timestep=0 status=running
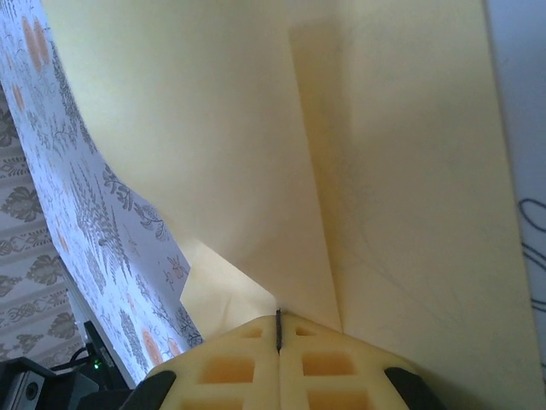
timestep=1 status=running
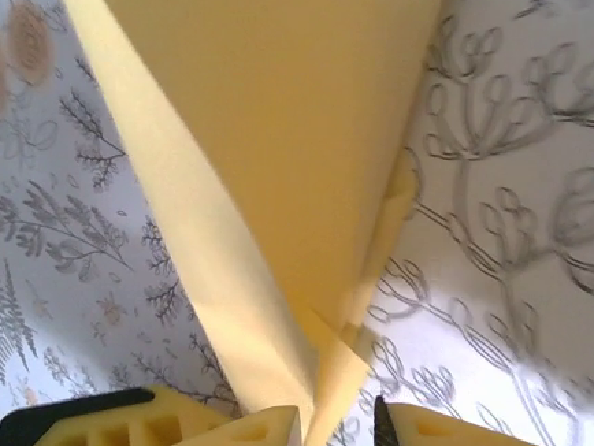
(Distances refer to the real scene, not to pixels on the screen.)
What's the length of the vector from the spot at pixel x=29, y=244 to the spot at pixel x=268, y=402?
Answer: around 0.152m
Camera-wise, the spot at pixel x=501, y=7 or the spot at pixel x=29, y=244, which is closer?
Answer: the spot at pixel x=501, y=7
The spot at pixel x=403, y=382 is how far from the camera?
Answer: around 0.119m
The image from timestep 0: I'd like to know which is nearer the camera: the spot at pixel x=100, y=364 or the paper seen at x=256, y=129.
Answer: the paper seen at x=256, y=129
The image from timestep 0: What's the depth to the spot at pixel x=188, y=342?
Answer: around 0.168m
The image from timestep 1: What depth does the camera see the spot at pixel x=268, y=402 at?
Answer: around 0.130m
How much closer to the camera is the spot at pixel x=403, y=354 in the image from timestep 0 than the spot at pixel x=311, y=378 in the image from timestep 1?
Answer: 0.050m
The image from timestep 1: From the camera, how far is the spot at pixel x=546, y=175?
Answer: around 0.087m
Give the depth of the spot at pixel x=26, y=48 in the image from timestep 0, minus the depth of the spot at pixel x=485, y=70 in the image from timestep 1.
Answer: 0.183m
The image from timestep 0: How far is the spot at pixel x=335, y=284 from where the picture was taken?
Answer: around 0.075m
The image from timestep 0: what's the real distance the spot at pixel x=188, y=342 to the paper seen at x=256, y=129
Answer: around 0.134m
